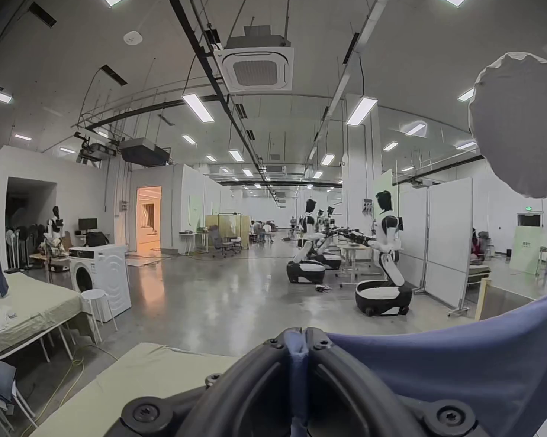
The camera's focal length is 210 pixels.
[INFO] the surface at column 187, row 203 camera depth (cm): 732
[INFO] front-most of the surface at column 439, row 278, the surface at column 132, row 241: surface at column 439, row 278
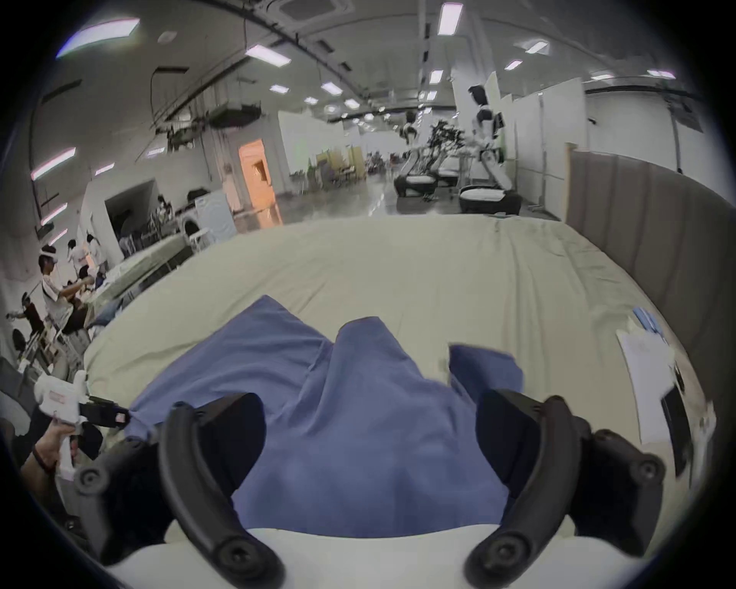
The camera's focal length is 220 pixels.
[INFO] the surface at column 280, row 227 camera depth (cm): 110
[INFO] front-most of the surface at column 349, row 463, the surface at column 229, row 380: surface at column 349, row 463
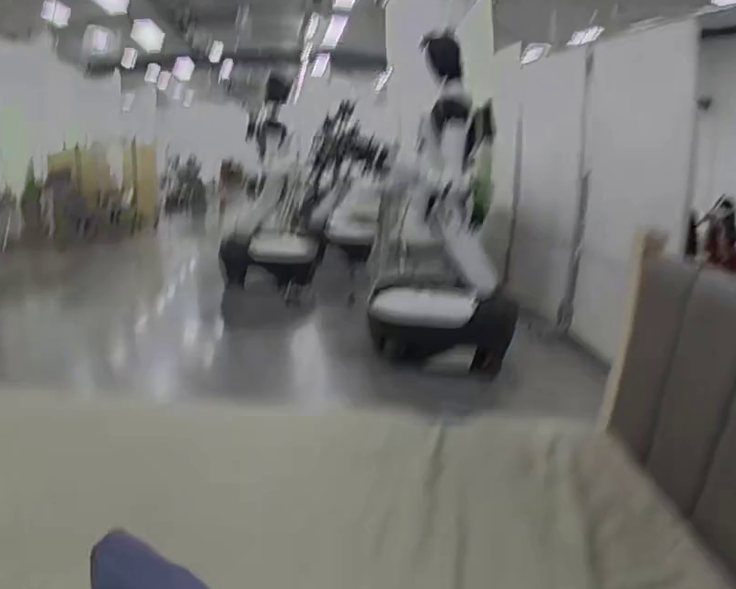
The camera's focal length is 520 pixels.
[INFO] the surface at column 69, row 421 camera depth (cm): 78
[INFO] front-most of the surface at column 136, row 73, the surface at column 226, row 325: surface at column 226, row 325
